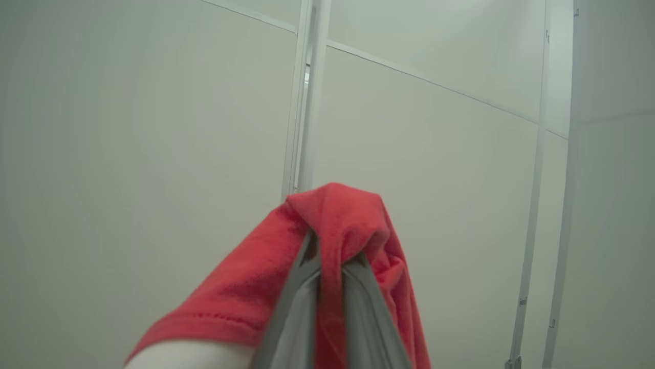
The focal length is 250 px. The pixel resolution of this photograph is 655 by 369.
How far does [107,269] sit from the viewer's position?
1.628 feet

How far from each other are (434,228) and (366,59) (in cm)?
52.1

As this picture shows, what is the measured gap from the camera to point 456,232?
801 millimetres

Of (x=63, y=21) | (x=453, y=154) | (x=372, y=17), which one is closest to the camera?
(x=63, y=21)

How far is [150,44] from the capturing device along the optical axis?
1.628ft

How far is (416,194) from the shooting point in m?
0.742

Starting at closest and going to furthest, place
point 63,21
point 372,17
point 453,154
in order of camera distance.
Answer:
point 63,21
point 372,17
point 453,154

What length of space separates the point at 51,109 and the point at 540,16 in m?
1.434

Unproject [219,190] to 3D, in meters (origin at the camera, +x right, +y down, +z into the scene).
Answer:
(-0.245, -0.033, 0.568)

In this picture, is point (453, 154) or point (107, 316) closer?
point (107, 316)

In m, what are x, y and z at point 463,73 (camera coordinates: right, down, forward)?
(0.408, -0.395, 0.741)

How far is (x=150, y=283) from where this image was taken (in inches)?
20.71

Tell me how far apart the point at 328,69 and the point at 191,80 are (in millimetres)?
311

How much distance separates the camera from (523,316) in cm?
92.5

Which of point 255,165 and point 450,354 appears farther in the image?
point 450,354

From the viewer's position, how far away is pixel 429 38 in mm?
684

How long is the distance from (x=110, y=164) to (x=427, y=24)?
844 millimetres

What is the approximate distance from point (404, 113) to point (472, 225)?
431 mm

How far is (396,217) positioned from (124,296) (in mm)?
674

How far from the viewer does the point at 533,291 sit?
3.056ft

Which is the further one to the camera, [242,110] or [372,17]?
[372,17]

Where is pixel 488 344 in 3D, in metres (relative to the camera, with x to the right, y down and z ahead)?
(0.573, 0.496, 0.876)

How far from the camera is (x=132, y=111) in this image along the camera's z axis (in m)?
0.493
